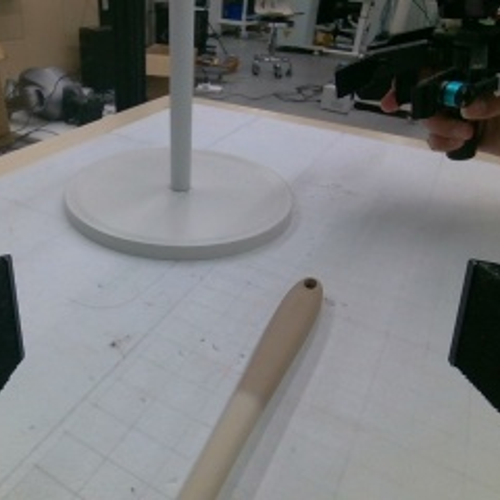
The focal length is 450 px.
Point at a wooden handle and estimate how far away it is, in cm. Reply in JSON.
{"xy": [292, 321], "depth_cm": 26.6}
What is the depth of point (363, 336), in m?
0.280
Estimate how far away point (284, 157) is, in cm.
53.5
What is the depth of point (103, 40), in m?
2.783
